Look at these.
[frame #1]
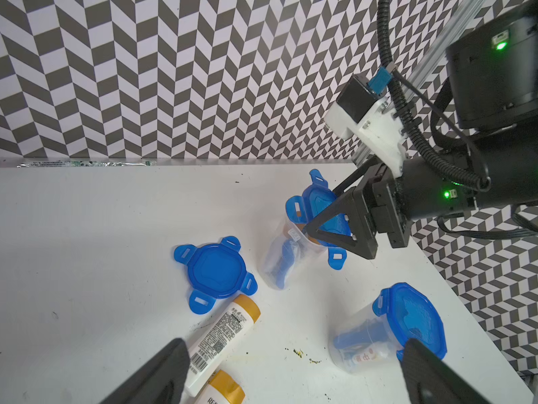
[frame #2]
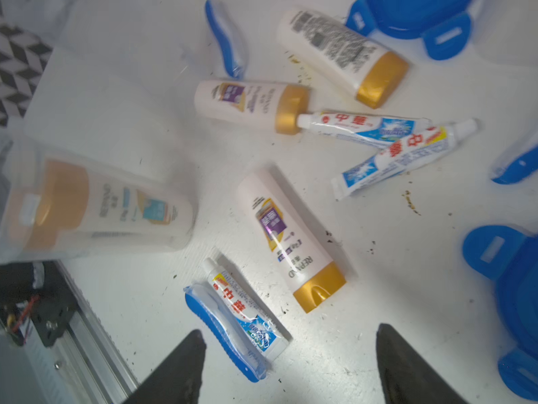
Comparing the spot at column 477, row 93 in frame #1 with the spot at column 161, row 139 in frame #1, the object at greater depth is the spot at column 161, row 139 in frame #1.
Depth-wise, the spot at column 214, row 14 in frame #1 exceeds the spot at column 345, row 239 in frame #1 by 5.0 in.
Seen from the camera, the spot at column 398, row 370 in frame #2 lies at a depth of 2.6 in.
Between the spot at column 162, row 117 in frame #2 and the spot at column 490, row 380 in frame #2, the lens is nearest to the spot at column 490, row 380 in frame #2.
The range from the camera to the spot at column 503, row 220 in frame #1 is 20.0 in.
